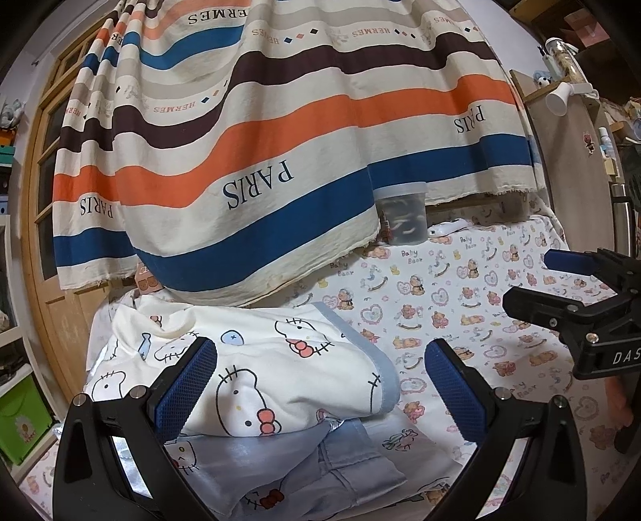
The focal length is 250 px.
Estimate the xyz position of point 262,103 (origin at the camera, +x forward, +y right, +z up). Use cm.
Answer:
(30.9, -8.7, 25.1)

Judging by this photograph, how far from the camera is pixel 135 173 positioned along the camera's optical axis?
0.904ft

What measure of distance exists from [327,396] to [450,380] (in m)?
0.073

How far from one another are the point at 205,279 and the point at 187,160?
20.0 cm

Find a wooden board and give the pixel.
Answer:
(569, 180)

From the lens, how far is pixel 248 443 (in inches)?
3.93

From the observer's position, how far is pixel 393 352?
331 millimetres

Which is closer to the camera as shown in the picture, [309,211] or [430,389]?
[430,389]

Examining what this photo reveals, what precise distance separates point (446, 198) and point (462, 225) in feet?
0.260

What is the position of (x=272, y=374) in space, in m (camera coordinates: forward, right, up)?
(0.129, -0.027, -0.061)

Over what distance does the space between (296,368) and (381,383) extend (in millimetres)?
51

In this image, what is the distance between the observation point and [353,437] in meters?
0.127

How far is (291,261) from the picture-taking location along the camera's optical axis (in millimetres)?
359

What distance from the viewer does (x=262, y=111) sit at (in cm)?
31.3

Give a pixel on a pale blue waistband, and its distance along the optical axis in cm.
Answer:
[388, 386], 13.2 cm

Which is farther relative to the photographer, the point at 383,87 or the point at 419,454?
the point at 383,87

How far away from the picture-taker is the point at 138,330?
0.159 m

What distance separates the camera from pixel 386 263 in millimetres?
411

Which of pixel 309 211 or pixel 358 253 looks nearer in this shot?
pixel 309 211
